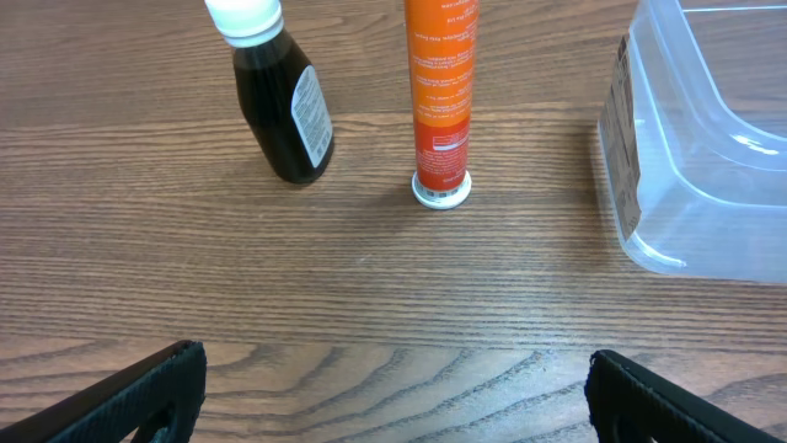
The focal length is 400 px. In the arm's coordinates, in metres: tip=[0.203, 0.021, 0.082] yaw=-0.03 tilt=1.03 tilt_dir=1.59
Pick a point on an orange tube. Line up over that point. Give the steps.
Orange tube: at (440, 19)
Spot straight below the gripper: (411, 417)
Gap right in the image ≈ 0.018 m
Gap up in the image ≈ 0.111 m
Image right, in the arm's axes = (cos(yaw), sin(yaw)) = (cos(-0.03), sin(-0.03)) = (1.000, -0.030)
Image up, in the arm's axes = (-sin(yaw), cos(yaw)) = (0.030, 1.000)
Move = gap right × image right + gap up × image up = 0.018 × (1.000, -0.030) + 0.111 × (0.030, 1.000) = (0.021, 0.110) m
Goal = tip + move = (0.203, 0.021) + (0.021, 0.110) = (0.224, 0.131) m
Length of the move = √(0.021² + 0.110²) = 0.112 m
Lined up to begin with (within 0.02 m)? 0.112 ≥ 0.02, so no
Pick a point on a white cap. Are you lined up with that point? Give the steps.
White cap: at (247, 19)
Spot straight below the gripper: (411, 417)
Gap right in the image ≈ -0.061 m
Gap up in the image ≈ 0.140 m
Image right, in the arm's axes = (cos(yaw), sin(yaw)) = (cos(-0.03), sin(-0.03)) = (1.000, -0.030)
Image up, in the arm's axes = (-sin(yaw), cos(yaw)) = (0.030, 1.000)
Move = gap right × image right + gap up × image up = -0.061 × (1.000, -0.030) + 0.140 × (0.030, 1.000) = (-0.057, 0.142) m
Goal = tip + move = (0.203, 0.021) + (-0.057, 0.142) = (0.146, 0.163) m
Length of the move = √((-0.057)² + 0.142²) = 0.153 m
Lined up (within 0.02 m)? 0.153 ≥ 0.02, so no
